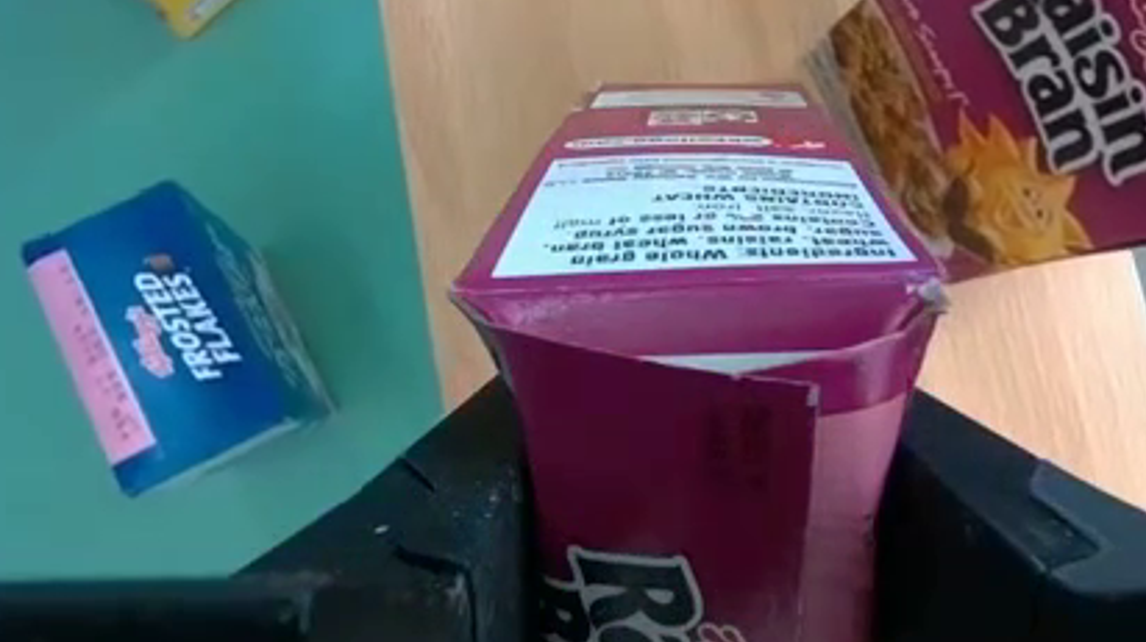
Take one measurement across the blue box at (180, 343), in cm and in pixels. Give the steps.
True size ≈ 6.9 cm
Edges: (119, 204), (230, 456)
Size in the image = sqrt((230 - 119)^2 + (456 - 204)^2) = 275 px
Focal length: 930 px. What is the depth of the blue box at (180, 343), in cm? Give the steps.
Distance from the camera = focal length * true size / size in the image = 930 * 6.9 / 275 = 23.3 cm
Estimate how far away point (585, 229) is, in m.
0.09
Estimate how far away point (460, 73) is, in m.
0.23
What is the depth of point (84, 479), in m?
0.33
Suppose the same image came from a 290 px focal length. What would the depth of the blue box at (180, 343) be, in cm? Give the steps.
Distance from the camera = focal length * true size / size in the image = 290 * 6.9 / 275 = 7.3 cm
